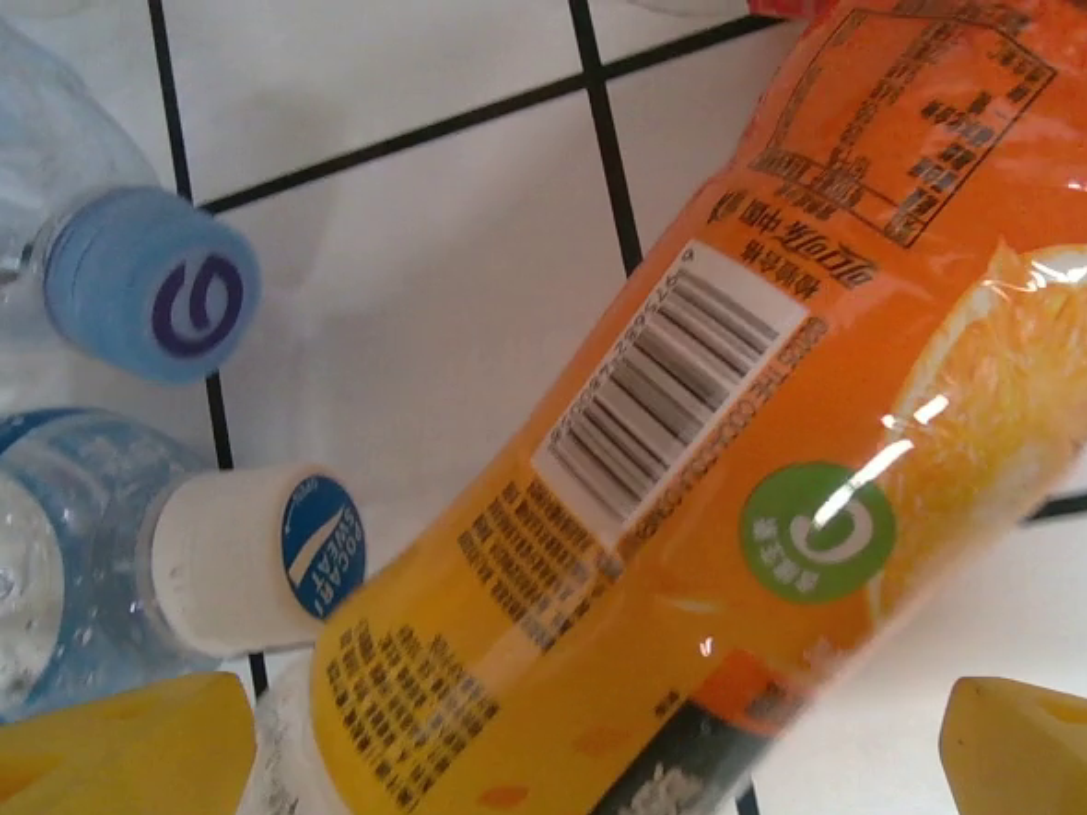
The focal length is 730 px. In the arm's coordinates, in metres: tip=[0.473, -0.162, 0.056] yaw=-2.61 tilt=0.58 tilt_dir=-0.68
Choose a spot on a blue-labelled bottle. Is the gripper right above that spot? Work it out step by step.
Blue-labelled bottle: at (153, 566)
Where the gripper would land: (648, 644)
Offset right in the image ≈ -0.072 m
Offset up in the image ≈ 0.017 m
Image right, in the arm's axes = (cos(yaw), sin(yaw)) = (cos(-2.61), sin(-2.61)) = (-0.862, -0.507)
Image up, in the arm's axes = (-sin(yaw), cos(yaw)) = (0.507, -0.862)
Move = offset right * image right + offset up * image up = -0.072 * (-0.862, -0.507) + 0.017 * (0.507, -0.862) = (0.071, 0.022) m
Goal = tip + move = (0.473, -0.162) + (0.071, 0.022) = (0.544, -0.140) m
Length of the move = sqrt(0.071^2 + 0.022^2) = 0.074 m
Lined up (within 0.02 m)? 0.074 >= 0.02, so no
